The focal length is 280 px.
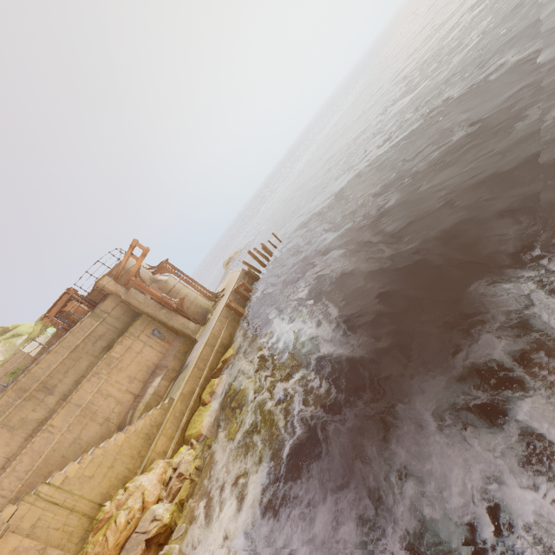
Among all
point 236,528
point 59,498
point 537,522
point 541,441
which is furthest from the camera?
point 59,498

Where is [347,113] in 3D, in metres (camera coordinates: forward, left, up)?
(58.84, -14.80, 34.85)

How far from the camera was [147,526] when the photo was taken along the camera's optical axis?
8.62 meters

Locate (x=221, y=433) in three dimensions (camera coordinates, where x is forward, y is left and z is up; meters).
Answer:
(11.73, 2.36, -6.58)

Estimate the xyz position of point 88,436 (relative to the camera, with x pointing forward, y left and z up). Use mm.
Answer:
(12148, 8257, -6966)

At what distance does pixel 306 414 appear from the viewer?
7699mm

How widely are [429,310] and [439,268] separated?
1.46m

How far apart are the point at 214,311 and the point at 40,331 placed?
549 inches

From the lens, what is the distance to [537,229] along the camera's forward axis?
6242 mm

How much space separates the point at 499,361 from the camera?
503cm

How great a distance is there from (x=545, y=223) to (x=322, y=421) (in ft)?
22.8

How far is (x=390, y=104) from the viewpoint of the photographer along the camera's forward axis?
27969 millimetres

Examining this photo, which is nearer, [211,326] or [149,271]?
[211,326]

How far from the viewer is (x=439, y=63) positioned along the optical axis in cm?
2250

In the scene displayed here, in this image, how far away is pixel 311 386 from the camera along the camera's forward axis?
327 inches

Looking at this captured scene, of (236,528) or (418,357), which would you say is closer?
(418,357)

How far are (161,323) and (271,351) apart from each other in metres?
8.68

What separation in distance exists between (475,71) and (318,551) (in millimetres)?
21615

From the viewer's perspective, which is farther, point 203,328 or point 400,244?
point 203,328

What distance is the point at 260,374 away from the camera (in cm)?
1191

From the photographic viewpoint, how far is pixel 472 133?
1122cm

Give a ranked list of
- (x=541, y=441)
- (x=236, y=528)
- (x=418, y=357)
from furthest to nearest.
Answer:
(x=236, y=528), (x=418, y=357), (x=541, y=441)

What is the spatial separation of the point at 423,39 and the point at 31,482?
183 ft
